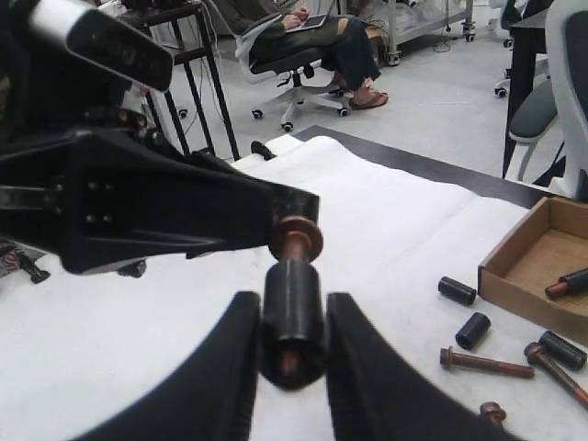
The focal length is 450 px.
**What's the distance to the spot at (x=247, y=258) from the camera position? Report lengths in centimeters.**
58.1 centimeters

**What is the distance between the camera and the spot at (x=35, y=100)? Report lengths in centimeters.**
20.2 centimeters

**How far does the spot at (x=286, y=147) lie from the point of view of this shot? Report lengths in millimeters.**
832 millimeters

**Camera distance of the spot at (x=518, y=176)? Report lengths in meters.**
1.018 meters

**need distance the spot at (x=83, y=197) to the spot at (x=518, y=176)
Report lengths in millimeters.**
1034 millimeters

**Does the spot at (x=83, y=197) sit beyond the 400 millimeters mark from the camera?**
no

